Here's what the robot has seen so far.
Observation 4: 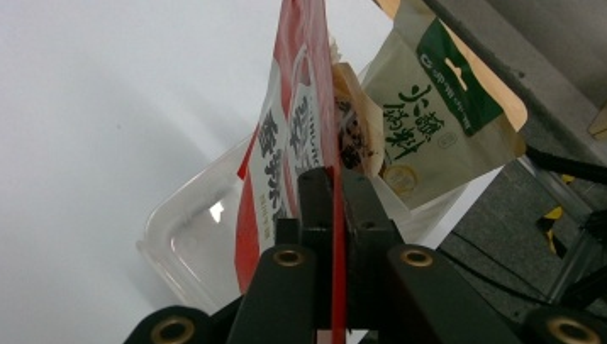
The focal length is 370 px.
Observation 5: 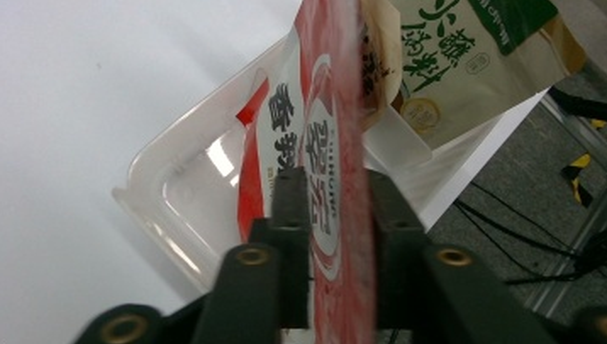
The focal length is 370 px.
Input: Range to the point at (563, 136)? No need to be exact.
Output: I'd estimate 46 in.
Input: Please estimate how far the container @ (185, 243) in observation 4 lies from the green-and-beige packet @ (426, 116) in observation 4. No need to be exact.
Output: Looks like 9 in.
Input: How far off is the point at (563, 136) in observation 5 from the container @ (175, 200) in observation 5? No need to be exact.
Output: 51 in or so.
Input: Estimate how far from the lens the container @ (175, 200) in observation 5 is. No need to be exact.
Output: About 11 in from the camera.
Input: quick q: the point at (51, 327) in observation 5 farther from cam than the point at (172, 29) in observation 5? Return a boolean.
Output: false
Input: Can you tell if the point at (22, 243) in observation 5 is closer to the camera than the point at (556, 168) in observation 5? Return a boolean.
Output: true
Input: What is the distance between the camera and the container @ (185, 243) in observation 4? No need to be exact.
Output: It's roughly 12 in from the lens.
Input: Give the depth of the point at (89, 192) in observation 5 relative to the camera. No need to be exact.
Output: Maybe 10 in.
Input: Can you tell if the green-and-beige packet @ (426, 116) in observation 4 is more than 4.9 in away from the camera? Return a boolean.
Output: true
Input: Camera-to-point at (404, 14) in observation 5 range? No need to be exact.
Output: It's roughly 10 in from the lens.
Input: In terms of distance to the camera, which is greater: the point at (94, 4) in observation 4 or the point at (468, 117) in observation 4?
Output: It would be the point at (94, 4) in observation 4.
